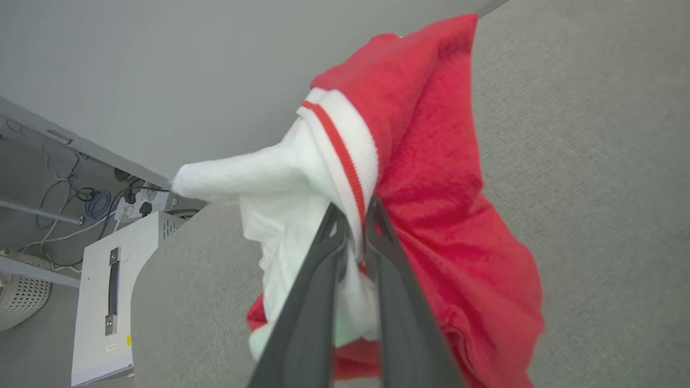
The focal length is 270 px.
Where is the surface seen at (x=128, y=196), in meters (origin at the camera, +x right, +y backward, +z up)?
(-0.737, -0.875, -0.040)

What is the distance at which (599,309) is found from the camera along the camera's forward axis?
7.53 inches

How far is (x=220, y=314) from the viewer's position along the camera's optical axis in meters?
0.282

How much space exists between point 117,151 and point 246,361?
43.3cm

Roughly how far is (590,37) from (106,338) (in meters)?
0.969

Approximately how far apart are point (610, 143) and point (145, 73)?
57.5cm

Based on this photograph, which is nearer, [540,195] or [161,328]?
[540,195]

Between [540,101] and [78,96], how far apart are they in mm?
595

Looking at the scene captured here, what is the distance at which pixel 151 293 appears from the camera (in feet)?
1.103

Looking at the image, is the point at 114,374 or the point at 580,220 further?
the point at 114,374

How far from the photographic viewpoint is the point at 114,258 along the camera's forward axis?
24.27 inches

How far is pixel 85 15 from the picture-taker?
0.297m

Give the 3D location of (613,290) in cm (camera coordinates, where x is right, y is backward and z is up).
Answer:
(20.9, -19.3, -8.2)

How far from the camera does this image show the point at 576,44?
28.6 centimetres

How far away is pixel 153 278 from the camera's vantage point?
34.7 centimetres

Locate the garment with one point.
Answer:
(442, 188)

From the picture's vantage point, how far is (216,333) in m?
0.275
